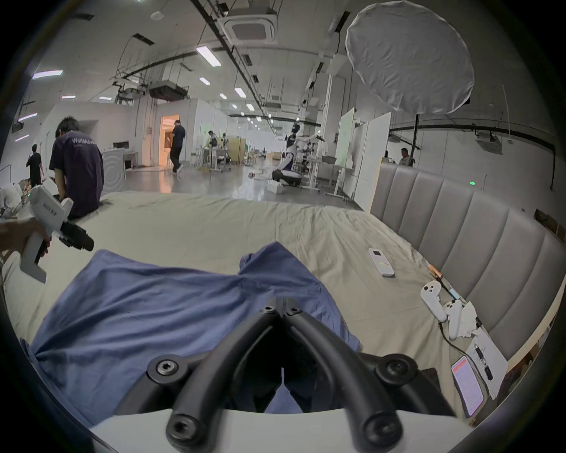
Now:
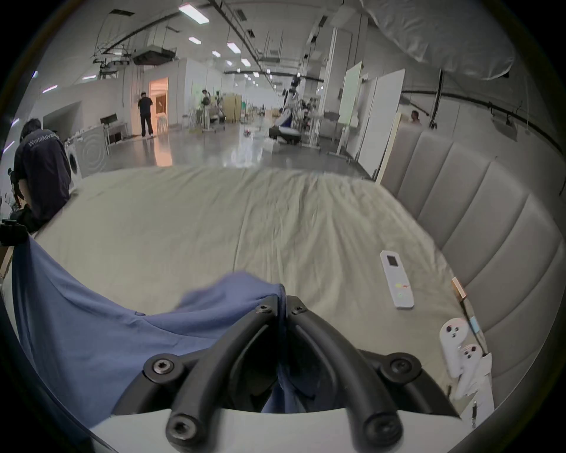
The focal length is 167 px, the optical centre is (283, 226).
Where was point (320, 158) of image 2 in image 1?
[319, 197]
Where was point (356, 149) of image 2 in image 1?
[352, 189]
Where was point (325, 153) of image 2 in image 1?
[324, 193]
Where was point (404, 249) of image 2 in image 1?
[386, 249]
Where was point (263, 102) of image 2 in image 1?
[264, 145]
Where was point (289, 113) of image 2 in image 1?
[291, 157]
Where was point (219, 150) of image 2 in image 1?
[224, 189]
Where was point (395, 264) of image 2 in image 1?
[379, 254]
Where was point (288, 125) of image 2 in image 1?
[289, 168]
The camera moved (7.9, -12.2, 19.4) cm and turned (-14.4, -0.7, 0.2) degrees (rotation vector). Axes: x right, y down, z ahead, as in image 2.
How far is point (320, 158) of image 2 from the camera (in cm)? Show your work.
Match in image 1: (319, 197)
Lens distortion: small
Corrected for the turn = (319, 197) rotated by (14.4, 0.7, -0.2) degrees = (324, 150)
Shift in y = 150 - 158 = -8 px, too small to triangulate
Estimated depth ≈ 287.7 cm
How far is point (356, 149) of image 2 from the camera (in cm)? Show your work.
Match in image 1: (352, 189)
Lens distortion: too large to triangulate
Estimated depth ≈ 296.0 cm
